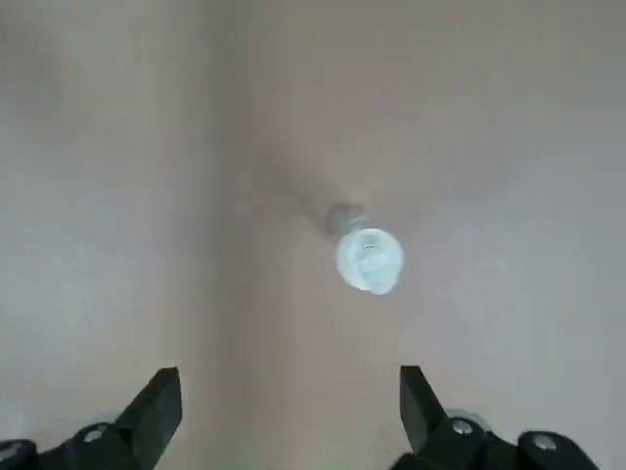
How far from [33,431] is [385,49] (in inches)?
32.79

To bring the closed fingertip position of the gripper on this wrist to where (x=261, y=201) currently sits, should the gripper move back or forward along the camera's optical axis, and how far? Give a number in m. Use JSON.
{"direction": "forward", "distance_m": 0.408}

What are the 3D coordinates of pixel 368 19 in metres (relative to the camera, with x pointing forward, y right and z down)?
(0.518, 0.074, -0.300)

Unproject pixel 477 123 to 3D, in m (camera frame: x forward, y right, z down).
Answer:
(0.537, 0.233, -0.161)

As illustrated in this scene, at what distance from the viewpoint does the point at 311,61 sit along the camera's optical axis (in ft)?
1.736

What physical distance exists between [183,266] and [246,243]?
0.107 metres

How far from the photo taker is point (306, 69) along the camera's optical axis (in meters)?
0.531

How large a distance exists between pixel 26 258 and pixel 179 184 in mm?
275

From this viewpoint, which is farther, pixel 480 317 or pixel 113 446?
pixel 480 317

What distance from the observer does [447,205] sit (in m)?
0.557

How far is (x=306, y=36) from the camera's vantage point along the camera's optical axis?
1.719 feet

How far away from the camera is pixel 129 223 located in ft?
1.885

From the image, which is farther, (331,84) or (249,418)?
(249,418)

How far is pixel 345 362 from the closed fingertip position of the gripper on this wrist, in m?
0.475

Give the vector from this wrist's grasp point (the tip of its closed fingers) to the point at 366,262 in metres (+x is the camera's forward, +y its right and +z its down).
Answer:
(0.170, 0.053, -0.032)

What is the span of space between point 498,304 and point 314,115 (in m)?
0.399

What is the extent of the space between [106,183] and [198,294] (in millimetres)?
216

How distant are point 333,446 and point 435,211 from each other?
0.420 metres

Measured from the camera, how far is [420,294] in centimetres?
58.1

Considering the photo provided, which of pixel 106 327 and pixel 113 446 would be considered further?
pixel 106 327

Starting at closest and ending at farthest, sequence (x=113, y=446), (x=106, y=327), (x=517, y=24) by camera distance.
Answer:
(x=113, y=446) → (x=517, y=24) → (x=106, y=327)

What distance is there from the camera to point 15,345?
0.613m

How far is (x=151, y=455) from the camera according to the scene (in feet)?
0.376

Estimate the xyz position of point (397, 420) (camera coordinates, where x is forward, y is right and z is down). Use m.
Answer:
(0.618, 0.137, 0.302)

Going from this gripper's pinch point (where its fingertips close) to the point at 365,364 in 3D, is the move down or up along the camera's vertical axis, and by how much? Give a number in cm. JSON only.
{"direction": "down", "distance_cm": 15.0}

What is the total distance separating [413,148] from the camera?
54.5 centimetres

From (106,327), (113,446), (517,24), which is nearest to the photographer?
(113,446)
